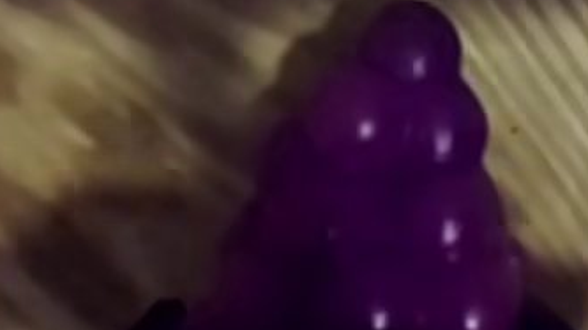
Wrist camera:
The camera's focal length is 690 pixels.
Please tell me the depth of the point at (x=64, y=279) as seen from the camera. Its depth is about 7.6 in.
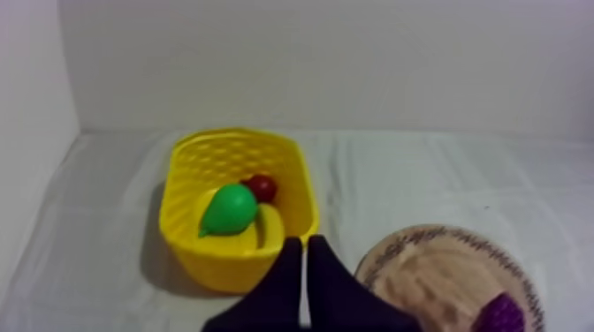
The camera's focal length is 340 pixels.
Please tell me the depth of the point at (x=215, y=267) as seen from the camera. Its depth is about 15.0 in.
